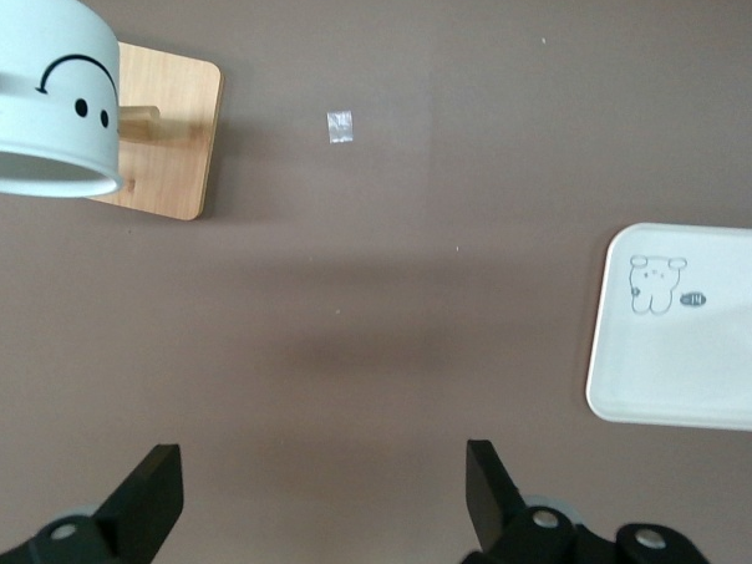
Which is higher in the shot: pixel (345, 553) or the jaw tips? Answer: The jaw tips
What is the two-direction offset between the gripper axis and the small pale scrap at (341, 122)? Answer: Left 6 millimeters / up 183 millimeters
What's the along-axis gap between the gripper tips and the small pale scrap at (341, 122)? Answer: About 341 millimeters
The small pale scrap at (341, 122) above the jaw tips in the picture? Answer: Yes
